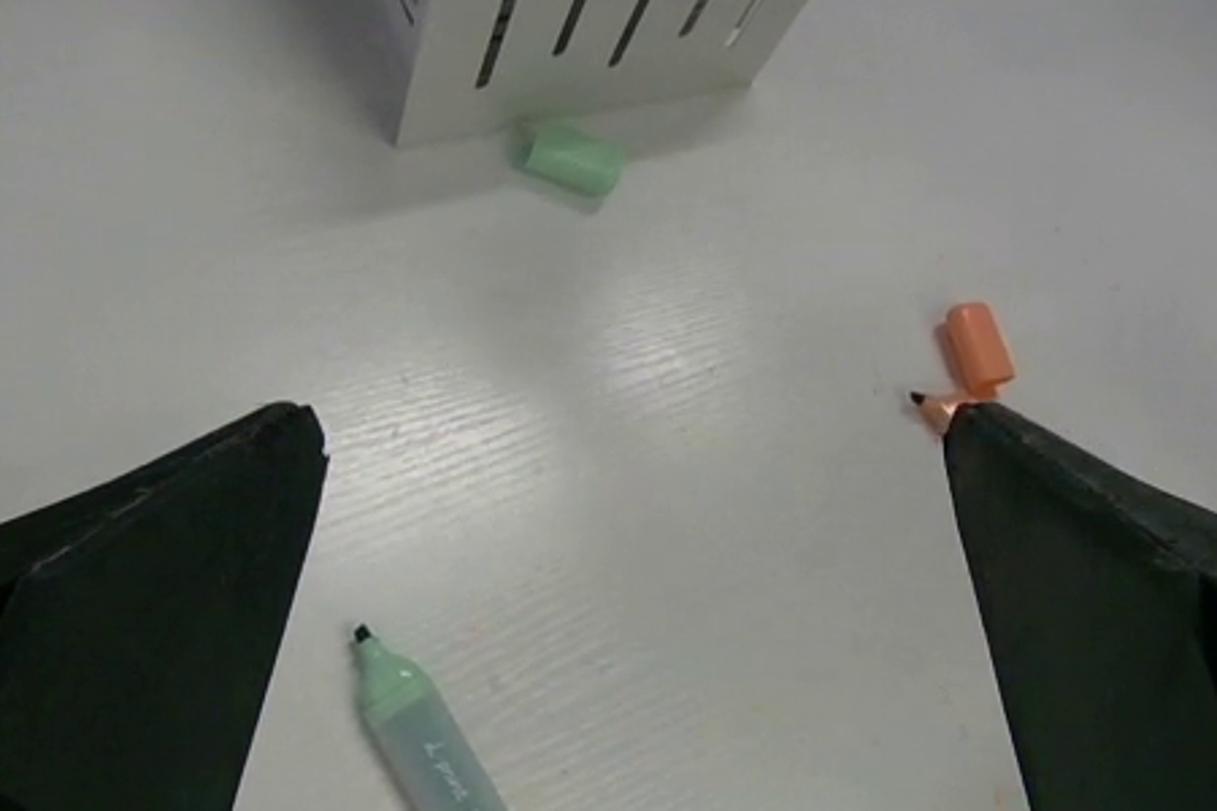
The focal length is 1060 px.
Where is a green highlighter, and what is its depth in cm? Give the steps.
Location: (444, 785)
Endpoints: (403, 795), (473, 755)
Size in pixels = √((473 − 403)² + (795 − 755)²) = 81 px
Physical size ≈ 2.5 cm
Distance = focal length × physical size / size in pixels = 1060 × 2.5 / 81 = 32.7 cm
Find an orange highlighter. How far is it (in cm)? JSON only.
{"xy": [980, 358], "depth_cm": 48.7}
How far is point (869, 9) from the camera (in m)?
0.592
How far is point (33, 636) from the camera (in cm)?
8.5
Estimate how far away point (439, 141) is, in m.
0.457
